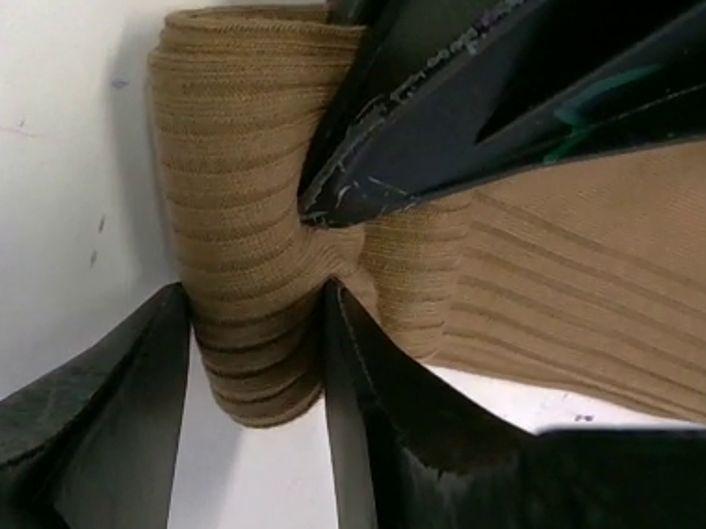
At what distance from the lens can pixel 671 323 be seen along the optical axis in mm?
201

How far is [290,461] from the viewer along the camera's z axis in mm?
189

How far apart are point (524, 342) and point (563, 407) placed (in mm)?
40

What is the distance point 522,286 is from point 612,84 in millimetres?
71

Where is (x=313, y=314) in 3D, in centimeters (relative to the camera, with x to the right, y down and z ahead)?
(-0.8, 1.0, 14.7)

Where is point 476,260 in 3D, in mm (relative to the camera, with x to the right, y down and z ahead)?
(28, -1, 170)

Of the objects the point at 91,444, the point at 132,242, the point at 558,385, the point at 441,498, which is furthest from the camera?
the point at 558,385

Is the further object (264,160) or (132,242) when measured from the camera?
(132,242)

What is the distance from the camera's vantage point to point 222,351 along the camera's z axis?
0.144 metres

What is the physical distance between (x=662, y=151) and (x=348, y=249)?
0.082 m

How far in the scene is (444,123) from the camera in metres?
0.116

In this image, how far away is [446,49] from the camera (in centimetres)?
9.4

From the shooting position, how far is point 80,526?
0.074 metres

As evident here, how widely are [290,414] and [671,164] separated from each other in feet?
0.353

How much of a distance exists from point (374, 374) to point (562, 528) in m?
0.063

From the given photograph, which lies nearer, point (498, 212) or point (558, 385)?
point (498, 212)

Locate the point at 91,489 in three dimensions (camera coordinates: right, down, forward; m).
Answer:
(-0.028, 0.024, 0.078)

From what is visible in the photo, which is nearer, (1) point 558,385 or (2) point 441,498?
(2) point 441,498

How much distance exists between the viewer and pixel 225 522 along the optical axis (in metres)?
0.190

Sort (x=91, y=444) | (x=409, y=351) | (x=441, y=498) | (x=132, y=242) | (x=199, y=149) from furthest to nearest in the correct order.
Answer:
(x=409, y=351)
(x=132, y=242)
(x=199, y=149)
(x=91, y=444)
(x=441, y=498)

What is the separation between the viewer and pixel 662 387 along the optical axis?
0.209 m

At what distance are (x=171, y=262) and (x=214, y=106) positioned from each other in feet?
0.161

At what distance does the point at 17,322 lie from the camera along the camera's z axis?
14.7 centimetres
